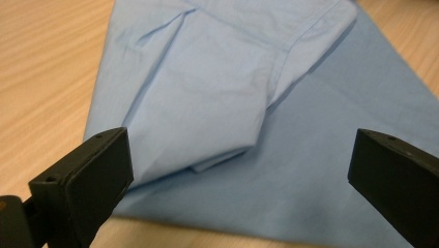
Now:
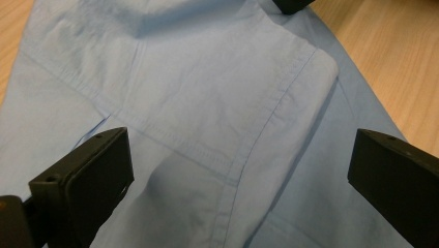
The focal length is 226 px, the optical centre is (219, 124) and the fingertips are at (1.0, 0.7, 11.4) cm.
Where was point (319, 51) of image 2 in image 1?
[345, 0]
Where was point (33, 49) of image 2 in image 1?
out of view
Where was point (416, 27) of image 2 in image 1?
[413, 6]
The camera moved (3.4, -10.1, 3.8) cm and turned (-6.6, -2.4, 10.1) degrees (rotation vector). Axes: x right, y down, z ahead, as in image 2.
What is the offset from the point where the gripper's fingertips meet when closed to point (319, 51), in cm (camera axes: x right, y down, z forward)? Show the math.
Match in image 1: (345, 0)
Lens distortion: small
Without the rotation = (345, 0) rotated by (6.6, 2.4, -10.1) degrees = (340, -64)
Parallax in y = -64 - 51 = -115 px
Pixels from centre = -64 - 124 = -188 px
Depth = (focal length * move down - pixels from centre * move ahead) / parallax = (226 * (-10.1) - (-188) * 3.8) / (-115) = (-2282.6 - (-714.4)) / (-115) = -1568.2 / (-115) = 13.6 cm
Right of the camera = (x - centre x) * depth / focal length = (319 - 219) * 13.6 / 226 = 6.0 cm
Down from the camera = (y - centre y) * depth / focal length = (51 - 124) * 13.6 / 226 = -4.4 cm
From the fingertips = (right, down, depth) - fingertips = (6.0, -4.4, 13.6) - (1.0, 0.7, 11.4) = (5.0, -5.1, 2.2) cm
If I closed now, would that point be between the fingertips? no
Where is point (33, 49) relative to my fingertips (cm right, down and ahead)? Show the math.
Match in image 1: out of view, so can't triangulate
Depth by eye: about 16.2 cm
Right of the camera: about -13.5 cm
Down from the camera: about -5.5 cm
From the fingertips = (right, down, depth) - fingertips = (-13.5, -5.5, 16.2) - (1.0, 0.7, 11.4) = (-14.5, -6.2, 4.8) cm
If I closed now, would that point be between the fingertips? no
